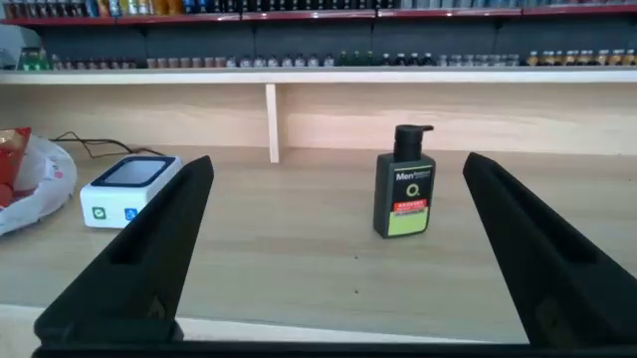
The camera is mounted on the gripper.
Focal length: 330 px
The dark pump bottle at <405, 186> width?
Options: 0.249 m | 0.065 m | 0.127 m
0.065 m
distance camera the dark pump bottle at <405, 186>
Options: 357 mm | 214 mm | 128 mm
357 mm
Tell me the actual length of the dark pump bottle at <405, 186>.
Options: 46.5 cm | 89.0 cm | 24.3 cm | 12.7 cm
12.7 cm
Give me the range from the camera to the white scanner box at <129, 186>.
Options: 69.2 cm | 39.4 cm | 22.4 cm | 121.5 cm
39.4 cm
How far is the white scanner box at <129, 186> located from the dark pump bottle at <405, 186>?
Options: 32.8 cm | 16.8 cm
32.8 cm
